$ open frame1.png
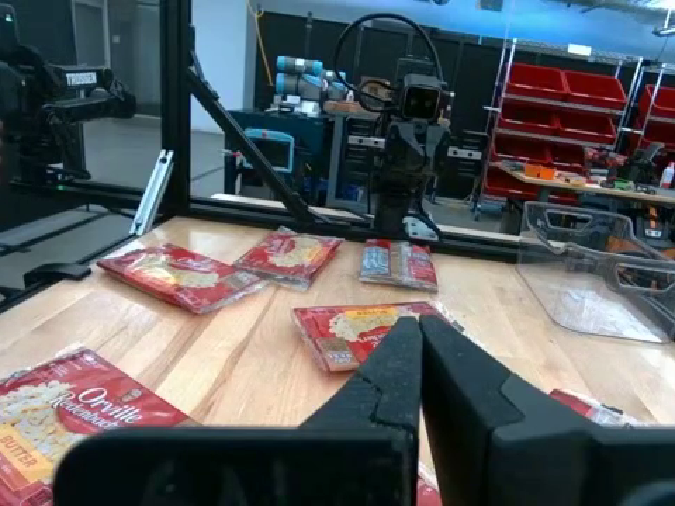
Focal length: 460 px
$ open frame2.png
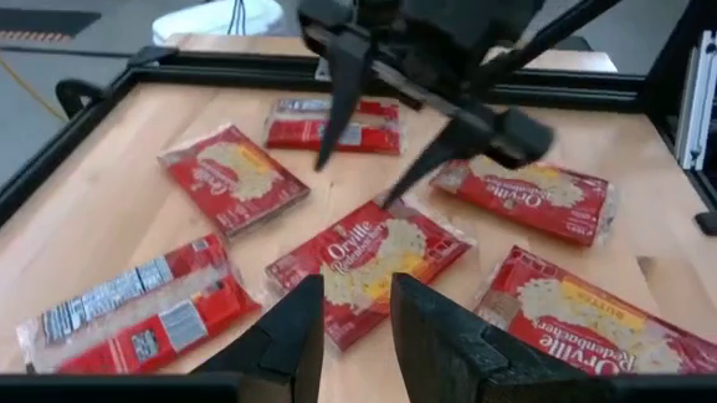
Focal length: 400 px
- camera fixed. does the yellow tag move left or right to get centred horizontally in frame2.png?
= left
